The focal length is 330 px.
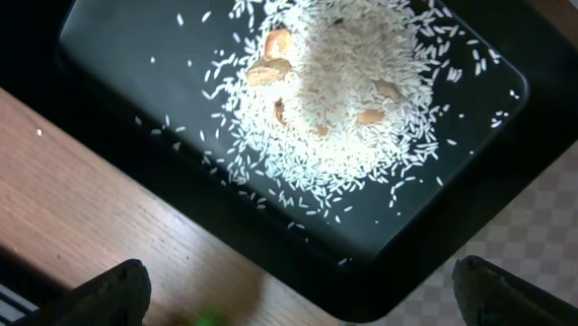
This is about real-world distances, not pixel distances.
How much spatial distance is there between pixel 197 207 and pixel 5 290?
0.186 meters

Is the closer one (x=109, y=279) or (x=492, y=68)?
(x=109, y=279)

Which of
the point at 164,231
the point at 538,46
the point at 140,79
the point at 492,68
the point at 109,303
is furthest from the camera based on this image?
the point at 164,231

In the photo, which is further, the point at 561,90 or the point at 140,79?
the point at 140,79

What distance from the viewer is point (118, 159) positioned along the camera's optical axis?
18.6cm

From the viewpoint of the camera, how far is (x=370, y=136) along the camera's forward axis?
0.656 feet

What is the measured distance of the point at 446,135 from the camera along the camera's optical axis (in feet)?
0.649

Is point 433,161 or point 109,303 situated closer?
point 109,303

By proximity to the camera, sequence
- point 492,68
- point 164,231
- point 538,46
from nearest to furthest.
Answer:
point 538,46 → point 492,68 → point 164,231

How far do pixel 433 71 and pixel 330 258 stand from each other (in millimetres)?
139

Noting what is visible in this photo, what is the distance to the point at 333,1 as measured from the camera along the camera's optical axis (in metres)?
0.180

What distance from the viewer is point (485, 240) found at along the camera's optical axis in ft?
0.709

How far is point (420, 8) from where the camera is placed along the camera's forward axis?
17.8 centimetres

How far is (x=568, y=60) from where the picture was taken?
0.490ft

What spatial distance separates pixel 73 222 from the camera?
0.809 ft

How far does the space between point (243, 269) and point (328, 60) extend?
0.160 metres

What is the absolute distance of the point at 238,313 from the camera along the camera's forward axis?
26.0 centimetres

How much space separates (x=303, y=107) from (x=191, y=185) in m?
0.085

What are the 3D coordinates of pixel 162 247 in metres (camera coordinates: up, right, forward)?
(-0.062, -0.093, 0.247)

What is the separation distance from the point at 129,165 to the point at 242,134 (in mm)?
68

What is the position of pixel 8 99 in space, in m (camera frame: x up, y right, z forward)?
(0.043, -0.187, 0.222)

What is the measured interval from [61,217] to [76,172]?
4.1cm

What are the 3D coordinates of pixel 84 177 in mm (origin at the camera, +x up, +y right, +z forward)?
(-10, -143, 234)
